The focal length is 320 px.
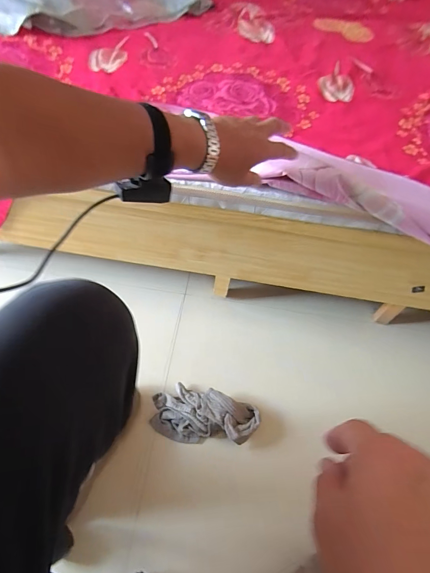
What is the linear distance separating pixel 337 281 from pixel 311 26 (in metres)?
0.835

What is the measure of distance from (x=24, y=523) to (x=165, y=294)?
2.150 feet

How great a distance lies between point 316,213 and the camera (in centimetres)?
60.5

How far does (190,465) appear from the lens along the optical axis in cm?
65.7

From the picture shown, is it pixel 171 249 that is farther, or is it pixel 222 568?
pixel 171 249

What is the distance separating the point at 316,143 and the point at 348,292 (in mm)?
344

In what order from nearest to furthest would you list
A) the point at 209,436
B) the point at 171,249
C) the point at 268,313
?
the point at 209,436
the point at 171,249
the point at 268,313

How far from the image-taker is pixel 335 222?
0.617 m

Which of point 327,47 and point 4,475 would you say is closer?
point 4,475

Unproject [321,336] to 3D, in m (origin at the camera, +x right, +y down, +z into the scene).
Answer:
(0.284, 0.137, 0.853)

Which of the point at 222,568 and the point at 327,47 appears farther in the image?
the point at 327,47

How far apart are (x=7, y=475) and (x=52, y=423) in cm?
5.5

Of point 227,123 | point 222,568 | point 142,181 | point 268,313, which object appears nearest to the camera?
point 142,181

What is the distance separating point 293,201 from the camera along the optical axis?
23.51 inches

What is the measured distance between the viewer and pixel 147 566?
0.545 meters

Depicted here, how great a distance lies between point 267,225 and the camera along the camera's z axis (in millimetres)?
649

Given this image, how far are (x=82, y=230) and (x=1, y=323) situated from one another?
1.602 ft

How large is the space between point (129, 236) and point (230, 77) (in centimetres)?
47.6

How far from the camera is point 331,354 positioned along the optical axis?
816 mm

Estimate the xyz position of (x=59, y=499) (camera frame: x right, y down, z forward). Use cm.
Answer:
(-15.4, 21.1, 29.2)

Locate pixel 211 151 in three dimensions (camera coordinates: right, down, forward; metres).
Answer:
(-0.006, -0.169, 0.418)

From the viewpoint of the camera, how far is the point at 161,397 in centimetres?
71.7

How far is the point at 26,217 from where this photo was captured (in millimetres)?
735
